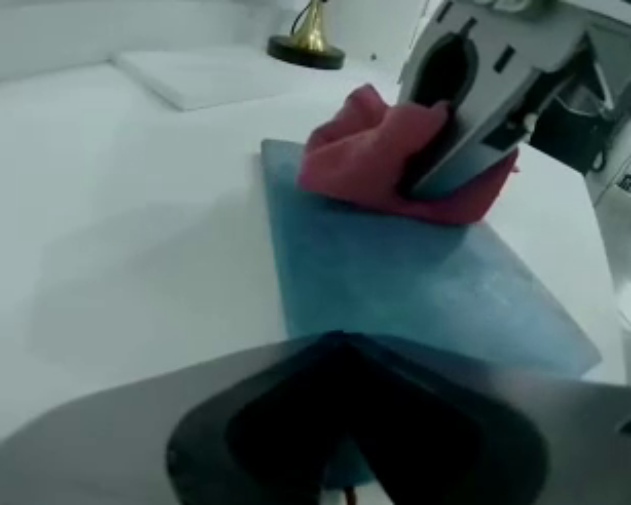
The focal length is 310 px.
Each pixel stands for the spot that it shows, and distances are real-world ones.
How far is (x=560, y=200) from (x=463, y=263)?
8.68 inches

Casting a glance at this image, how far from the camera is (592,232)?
0.245m

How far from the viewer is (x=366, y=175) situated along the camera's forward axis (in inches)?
5.82

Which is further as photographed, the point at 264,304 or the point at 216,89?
the point at 216,89

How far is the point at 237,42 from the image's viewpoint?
0.435m

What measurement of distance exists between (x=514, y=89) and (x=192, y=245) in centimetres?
16.6

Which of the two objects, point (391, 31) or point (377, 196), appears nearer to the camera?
point (377, 196)

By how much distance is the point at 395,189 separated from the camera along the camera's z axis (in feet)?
0.525

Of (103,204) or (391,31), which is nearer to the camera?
(103,204)

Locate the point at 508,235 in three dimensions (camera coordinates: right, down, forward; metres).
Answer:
(0.149, -0.008, 0.215)

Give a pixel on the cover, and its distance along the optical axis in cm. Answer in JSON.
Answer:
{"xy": [373, 150], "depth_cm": 13.8}

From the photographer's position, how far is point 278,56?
15.95 inches

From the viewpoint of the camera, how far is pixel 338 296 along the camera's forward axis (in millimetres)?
144

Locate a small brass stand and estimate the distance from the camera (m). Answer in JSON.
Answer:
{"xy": [309, 27], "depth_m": 0.402}

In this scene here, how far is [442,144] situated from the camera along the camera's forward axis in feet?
0.443

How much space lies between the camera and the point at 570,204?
0.918ft

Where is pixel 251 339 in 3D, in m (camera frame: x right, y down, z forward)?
(-0.026, 0.036, 0.129)

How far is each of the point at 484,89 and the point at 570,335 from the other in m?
0.147

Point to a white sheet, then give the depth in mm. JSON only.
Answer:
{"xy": [202, 74], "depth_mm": 298}

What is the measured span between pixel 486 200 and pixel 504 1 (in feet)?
0.389
